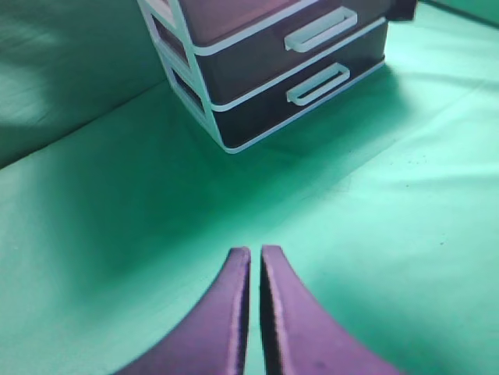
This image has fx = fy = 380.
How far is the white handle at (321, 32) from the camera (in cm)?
49.6
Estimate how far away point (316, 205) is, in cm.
52.9
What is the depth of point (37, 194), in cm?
61.4
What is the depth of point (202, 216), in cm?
54.7
